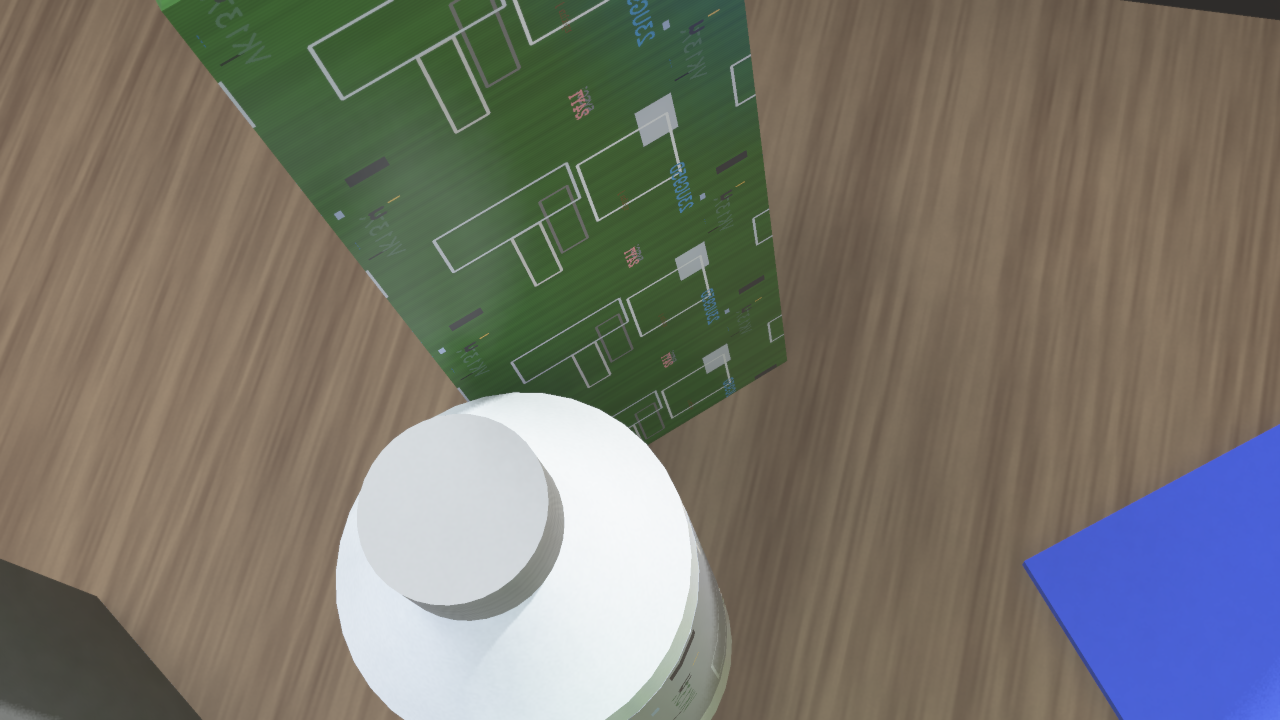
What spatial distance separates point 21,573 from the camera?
0.321m

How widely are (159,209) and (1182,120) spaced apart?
27.8 cm

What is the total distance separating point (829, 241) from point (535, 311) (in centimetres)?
12.8

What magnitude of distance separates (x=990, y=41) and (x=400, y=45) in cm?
24.1

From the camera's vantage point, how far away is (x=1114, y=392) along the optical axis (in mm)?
341

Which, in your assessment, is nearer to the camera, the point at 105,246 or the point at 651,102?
the point at 651,102

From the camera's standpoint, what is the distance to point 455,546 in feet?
0.697

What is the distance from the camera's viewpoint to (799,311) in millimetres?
359

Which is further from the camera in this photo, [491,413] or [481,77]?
[491,413]

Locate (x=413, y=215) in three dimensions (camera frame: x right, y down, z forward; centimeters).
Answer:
(-3.4, -2.2, 21.2)

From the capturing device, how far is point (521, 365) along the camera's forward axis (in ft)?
0.902

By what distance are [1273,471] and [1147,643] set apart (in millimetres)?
51

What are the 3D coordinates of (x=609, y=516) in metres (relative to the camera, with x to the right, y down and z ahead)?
(-0.005, 0.026, 0.236)

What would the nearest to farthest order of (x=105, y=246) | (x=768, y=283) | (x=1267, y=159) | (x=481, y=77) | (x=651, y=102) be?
(x=481, y=77) < (x=651, y=102) < (x=768, y=283) < (x=1267, y=159) < (x=105, y=246)

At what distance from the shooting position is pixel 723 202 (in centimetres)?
26.3

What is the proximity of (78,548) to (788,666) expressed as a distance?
7.27 inches

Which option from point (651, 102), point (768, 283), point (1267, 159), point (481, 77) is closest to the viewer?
point (481, 77)

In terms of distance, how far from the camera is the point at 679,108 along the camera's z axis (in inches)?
8.92

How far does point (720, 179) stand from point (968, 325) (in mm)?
121

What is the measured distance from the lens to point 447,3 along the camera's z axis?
176 mm

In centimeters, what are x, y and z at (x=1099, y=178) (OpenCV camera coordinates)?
(11.8, -4.6, 36.1)

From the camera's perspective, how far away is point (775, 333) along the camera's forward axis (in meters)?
0.334

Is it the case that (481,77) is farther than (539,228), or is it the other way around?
(539,228)
